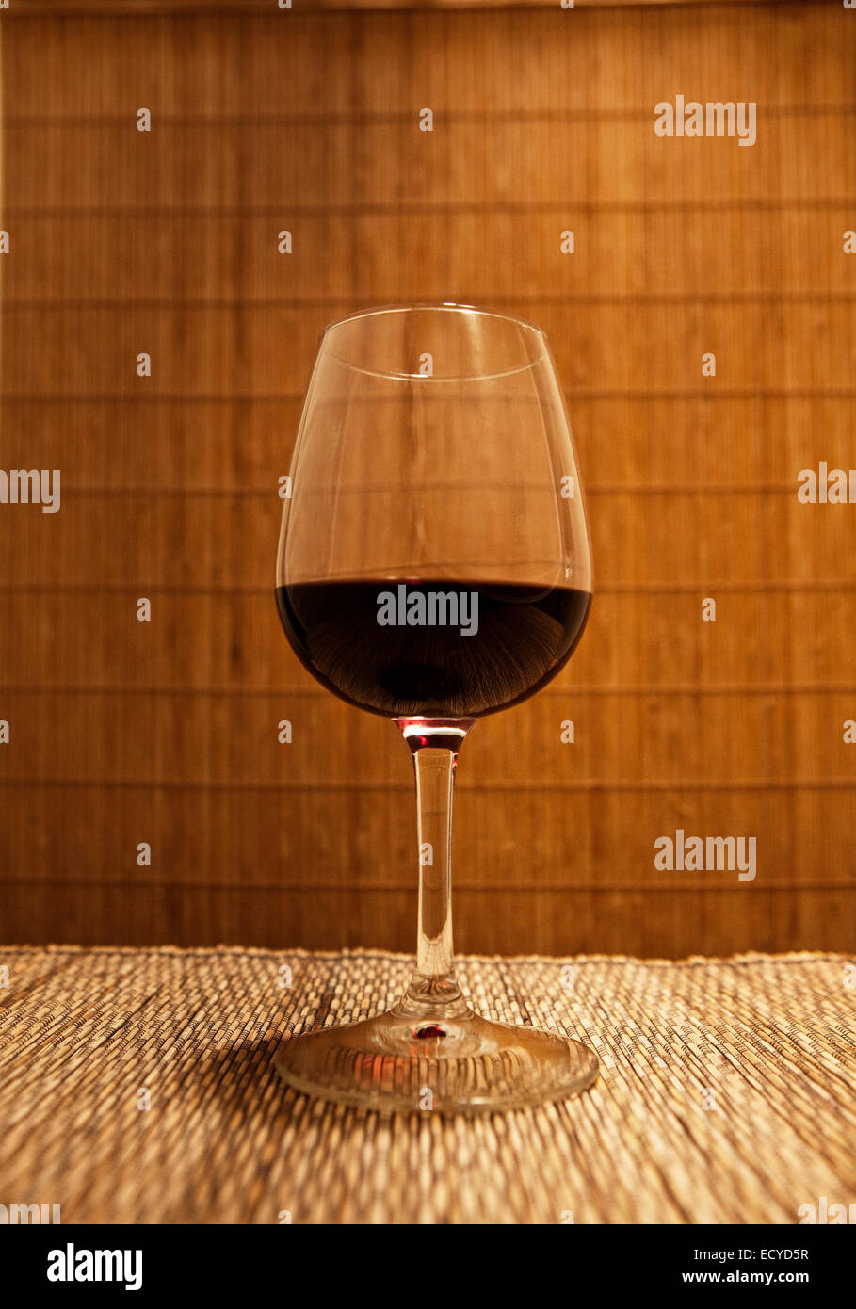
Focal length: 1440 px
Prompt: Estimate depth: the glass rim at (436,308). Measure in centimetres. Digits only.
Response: 35.8

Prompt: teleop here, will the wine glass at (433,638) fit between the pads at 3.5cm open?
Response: No

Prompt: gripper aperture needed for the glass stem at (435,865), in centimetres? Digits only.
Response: 0.8

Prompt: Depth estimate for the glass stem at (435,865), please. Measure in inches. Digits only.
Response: 13.9

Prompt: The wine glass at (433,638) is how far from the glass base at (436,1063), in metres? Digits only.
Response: 0.099

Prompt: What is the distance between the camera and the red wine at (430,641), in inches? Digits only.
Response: 13.5

